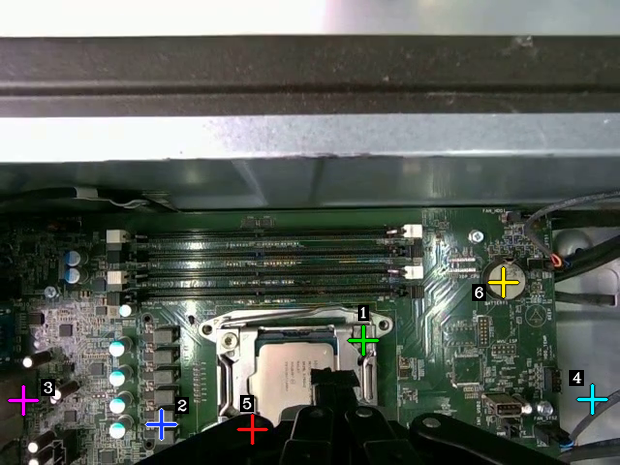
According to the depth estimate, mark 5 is 4 inches from the camera.
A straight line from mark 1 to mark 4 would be 6 inches long.
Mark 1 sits 8 inches from the camera.
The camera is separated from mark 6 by 8 inches.
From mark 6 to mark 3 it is 10 inches.
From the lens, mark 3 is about 8 inches away.
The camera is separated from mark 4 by 9 inches.
